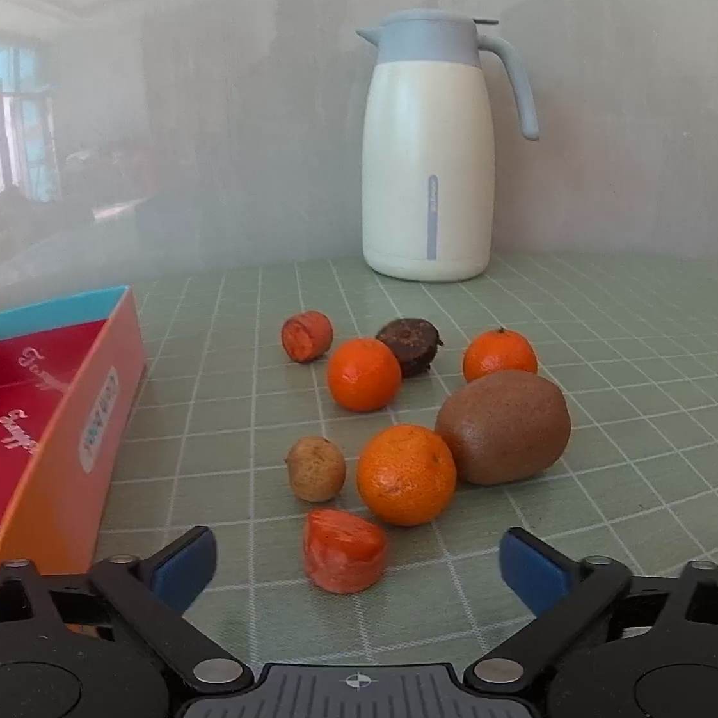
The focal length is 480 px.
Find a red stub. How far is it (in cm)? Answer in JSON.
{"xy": [306, 336], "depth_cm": 28.3}
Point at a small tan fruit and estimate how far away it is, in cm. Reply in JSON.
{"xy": [316, 469], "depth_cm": 18.2}
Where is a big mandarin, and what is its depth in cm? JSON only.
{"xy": [406, 473], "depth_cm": 16.6}
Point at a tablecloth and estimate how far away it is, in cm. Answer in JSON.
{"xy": [679, 437], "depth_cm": 22.3}
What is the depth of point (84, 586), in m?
0.081
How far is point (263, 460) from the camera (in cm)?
22.0
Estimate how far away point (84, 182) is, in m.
0.417
